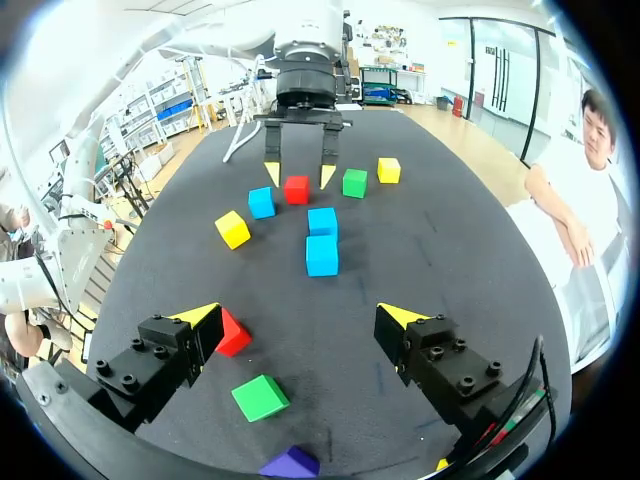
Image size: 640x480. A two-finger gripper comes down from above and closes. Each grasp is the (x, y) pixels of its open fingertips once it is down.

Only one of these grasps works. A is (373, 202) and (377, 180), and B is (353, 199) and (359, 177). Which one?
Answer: B

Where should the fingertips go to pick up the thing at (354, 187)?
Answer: [[337, 184], [372, 190]]

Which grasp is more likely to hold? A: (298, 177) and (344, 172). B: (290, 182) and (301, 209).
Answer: B

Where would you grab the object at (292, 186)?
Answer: [[281, 194], [316, 194]]

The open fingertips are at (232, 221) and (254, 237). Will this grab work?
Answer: Yes

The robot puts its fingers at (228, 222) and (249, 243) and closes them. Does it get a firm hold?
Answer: Yes

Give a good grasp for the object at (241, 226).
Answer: [[217, 246], [251, 223]]

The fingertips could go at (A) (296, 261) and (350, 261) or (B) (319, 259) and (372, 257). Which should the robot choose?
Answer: A

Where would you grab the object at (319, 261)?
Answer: [[298, 262], [346, 259]]

